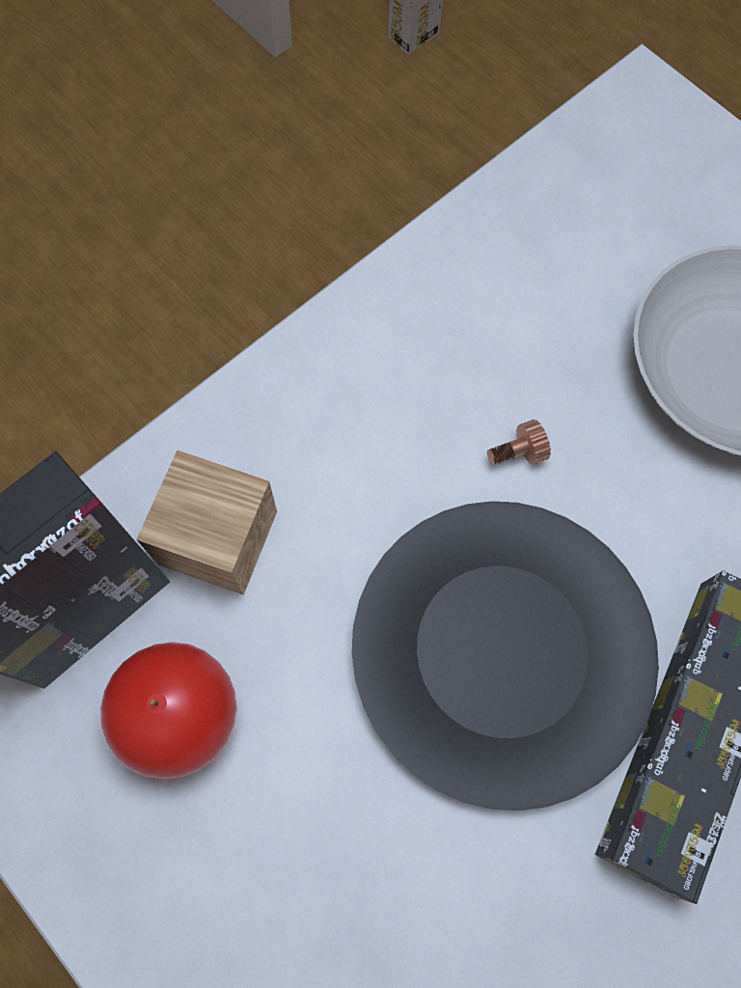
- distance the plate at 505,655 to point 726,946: 20.5 centimetres
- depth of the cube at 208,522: 50.5 centimetres
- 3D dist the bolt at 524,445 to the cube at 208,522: 21.4 centimetres
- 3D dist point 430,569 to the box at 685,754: 18.4 centimetres
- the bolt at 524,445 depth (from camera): 56.9 centimetres
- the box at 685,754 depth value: 49.0 centimetres
